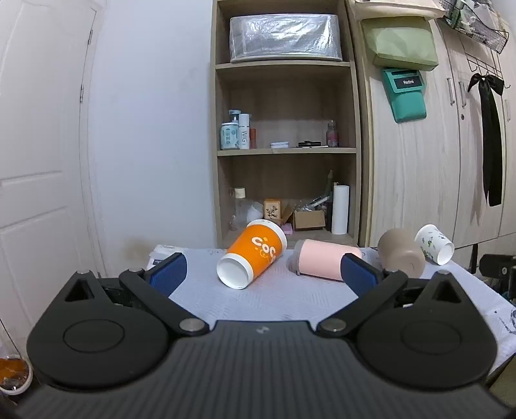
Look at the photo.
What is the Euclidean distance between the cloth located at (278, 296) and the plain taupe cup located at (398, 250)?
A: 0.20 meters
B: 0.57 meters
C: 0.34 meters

A

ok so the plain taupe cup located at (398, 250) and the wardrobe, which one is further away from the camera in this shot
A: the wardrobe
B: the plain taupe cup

A

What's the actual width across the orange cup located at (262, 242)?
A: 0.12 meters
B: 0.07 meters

B

